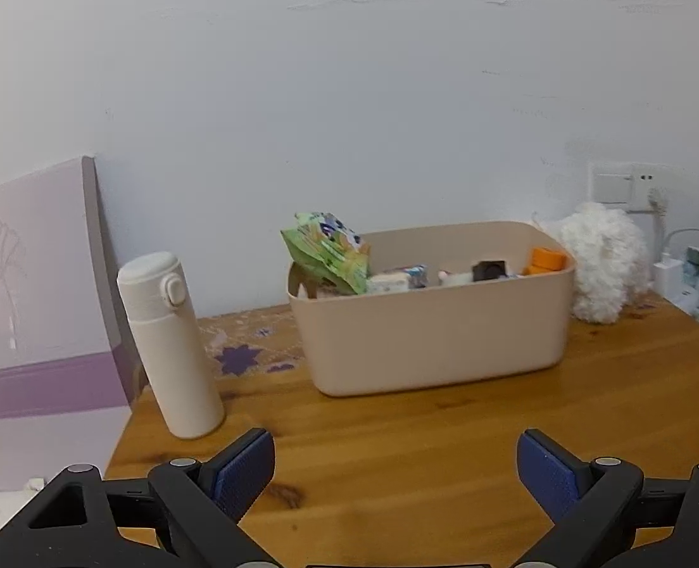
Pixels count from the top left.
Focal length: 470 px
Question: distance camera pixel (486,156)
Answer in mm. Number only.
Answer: 698

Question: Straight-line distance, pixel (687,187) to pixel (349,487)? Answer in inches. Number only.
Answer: 31.7

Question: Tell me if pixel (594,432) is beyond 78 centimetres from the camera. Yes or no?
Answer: no

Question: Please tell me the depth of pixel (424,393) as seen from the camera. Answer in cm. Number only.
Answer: 49.7

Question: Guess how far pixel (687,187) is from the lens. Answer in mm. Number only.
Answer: 717

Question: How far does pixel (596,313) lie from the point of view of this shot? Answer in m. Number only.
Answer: 0.547

